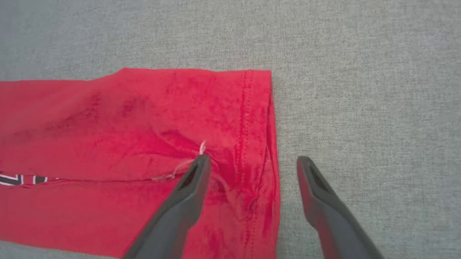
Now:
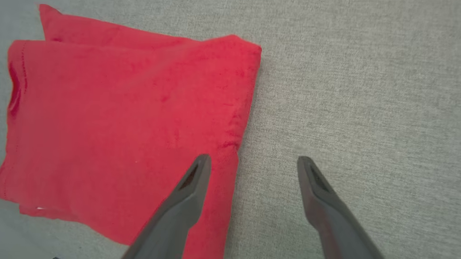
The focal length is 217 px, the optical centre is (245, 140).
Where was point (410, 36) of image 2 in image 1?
[212, 32]
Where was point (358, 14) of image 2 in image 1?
[173, 23]
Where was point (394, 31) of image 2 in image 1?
[199, 31]
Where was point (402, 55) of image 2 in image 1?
[207, 49]
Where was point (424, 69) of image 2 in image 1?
[223, 57]
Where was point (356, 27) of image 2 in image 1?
[172, 34]
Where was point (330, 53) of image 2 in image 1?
[154, 59]
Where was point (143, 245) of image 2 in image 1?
on the gripper
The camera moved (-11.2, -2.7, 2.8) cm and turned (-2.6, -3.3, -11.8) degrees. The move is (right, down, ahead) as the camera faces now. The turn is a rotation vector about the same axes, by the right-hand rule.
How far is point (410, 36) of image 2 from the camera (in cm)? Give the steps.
Match in image 1: (212, 32)
Lens distortion: too large to triangulate
Depth ≈ 14.6 cm
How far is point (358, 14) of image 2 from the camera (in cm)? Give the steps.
Match in image 1: (173, 23)
Lens distortion: small
Corrected for the turn = (173, 23) rotated by (2.6, 3.3, 11.8) degrees = (211, 1)
Parallax in x = 211 − 358 = -147 px
Pixels from centre = 211 − 245 = -34 px
Depth = (focal length × move right − pixels from centre × move ahead) ÷ parallax = (217 × (-11.2) − (-34) × 2.8) ÷ (-147) = (-2430.4 − (-95.2)) ÷ (-147) = -2335.2 ÷ (-147) = 15.9 cm
